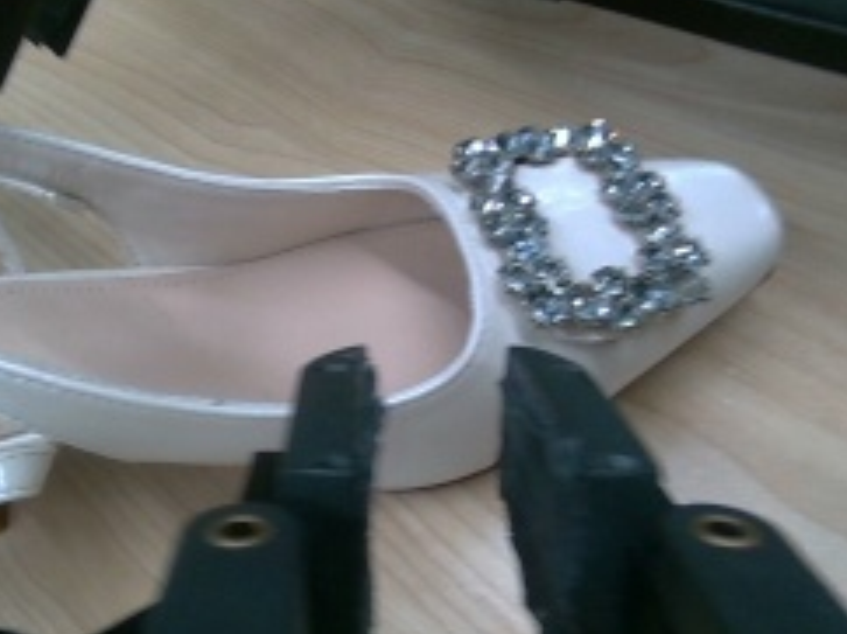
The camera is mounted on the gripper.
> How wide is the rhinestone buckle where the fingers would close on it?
Just about 1.4 in.
